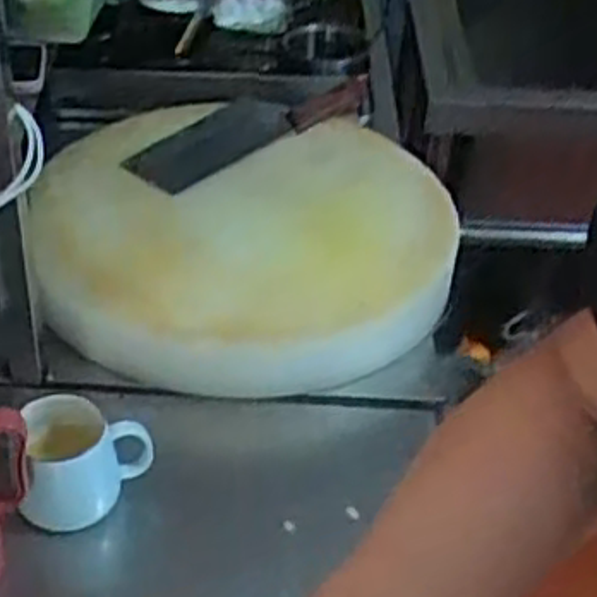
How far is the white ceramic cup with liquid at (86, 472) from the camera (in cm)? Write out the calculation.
Opposite edges: (72, 394), (72, 532)
Actual span ≈ 11.5 cm
Apparent span = 532 - 394 = 138 px
Focal length ≈ 1050 px
Depth = focal length · actual span / apparent span = 1050 · 11.5 / 138 = 87.5 cm
